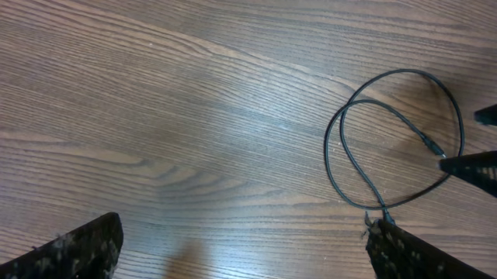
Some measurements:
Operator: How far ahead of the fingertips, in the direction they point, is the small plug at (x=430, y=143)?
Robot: The small plug at (x=430, y=143): 0.246 m.
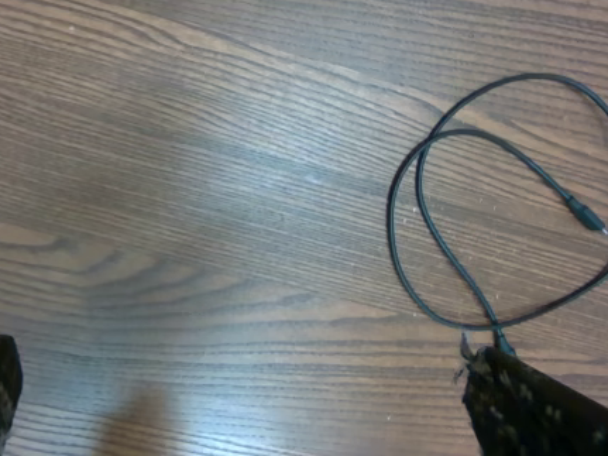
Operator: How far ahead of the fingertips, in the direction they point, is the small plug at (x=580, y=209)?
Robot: The small plug at (x=580, y=209): 0.244 m.
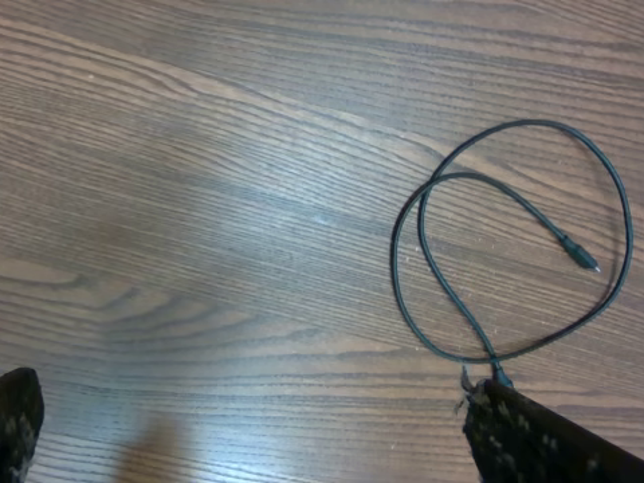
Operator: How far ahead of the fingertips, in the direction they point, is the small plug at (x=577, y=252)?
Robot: The small plug at (x=577, y=252): 0.244 m.
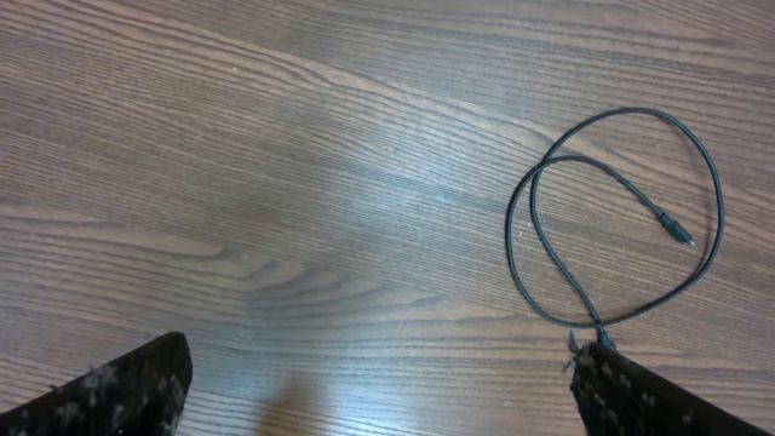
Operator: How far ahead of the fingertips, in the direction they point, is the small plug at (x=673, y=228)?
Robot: The small plug at (x=673, y=228): 0.243 m.
